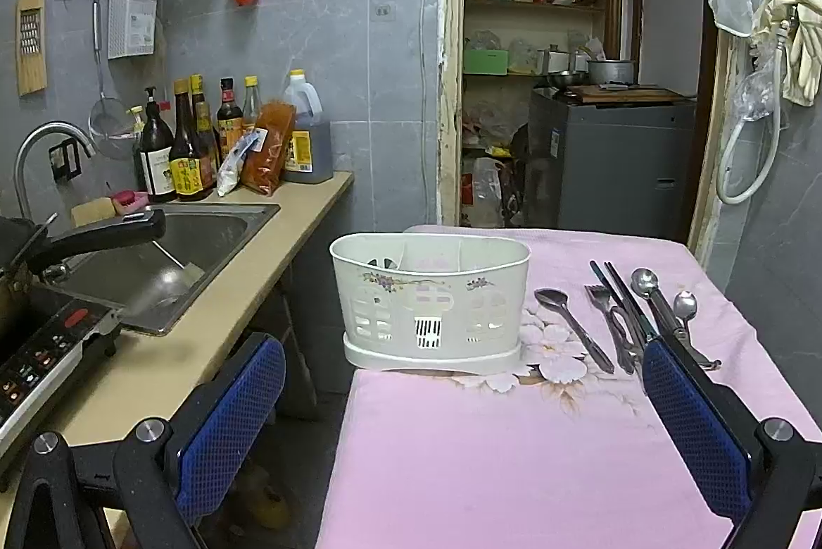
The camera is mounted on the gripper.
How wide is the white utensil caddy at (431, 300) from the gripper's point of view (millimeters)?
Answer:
175 millimeters.
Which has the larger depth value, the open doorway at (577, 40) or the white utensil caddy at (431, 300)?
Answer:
The open doorway.
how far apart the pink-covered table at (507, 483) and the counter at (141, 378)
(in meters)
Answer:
0.382 meters.
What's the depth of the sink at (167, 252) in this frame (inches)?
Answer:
27.7 inches.
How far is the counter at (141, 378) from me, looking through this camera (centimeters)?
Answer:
34.0 centimeters.
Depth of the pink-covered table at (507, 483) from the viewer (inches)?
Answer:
11.7 inches.
